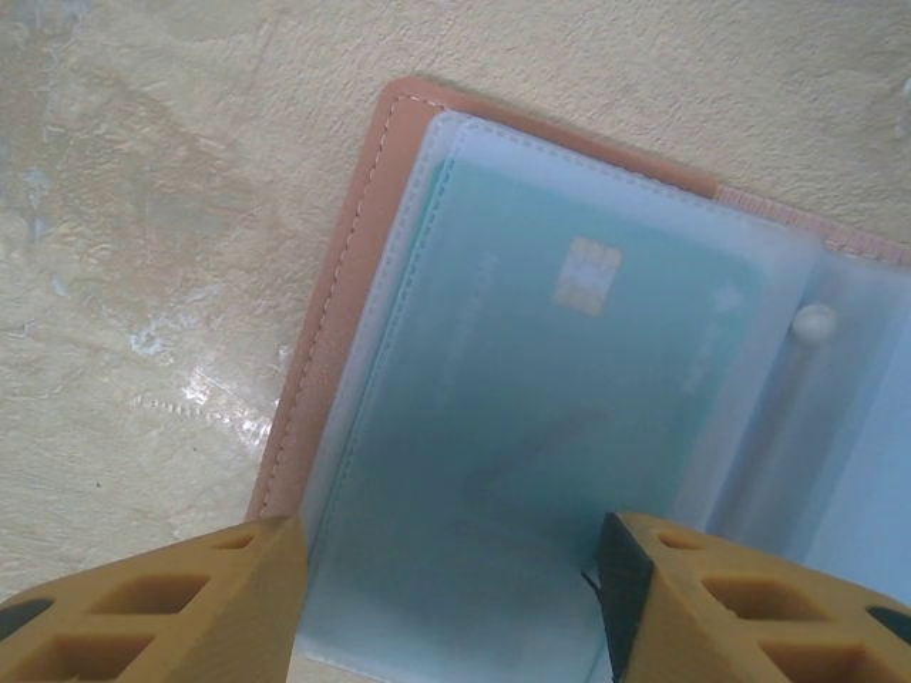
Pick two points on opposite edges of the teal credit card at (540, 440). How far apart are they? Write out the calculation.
Physical size ≈ 5.4 cm
Edge pixels: (366, 387), (685, 485)
Size in pixels = √((685 − 366)² + (485 − 387)²) = 334 px
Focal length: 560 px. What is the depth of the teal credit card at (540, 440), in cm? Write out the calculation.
Depth = focal length × physical size ÷ size in pixels = 560 × 5.4 ÷ 334 = 9.1 cm
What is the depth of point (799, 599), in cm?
6.6
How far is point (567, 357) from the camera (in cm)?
8.7
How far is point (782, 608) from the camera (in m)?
0.069
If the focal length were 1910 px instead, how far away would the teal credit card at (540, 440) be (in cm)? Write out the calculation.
Depth = focal length × physical size ÷ size in pixels = 1910 × 5.4 ÷ 334 = 30.9 cm
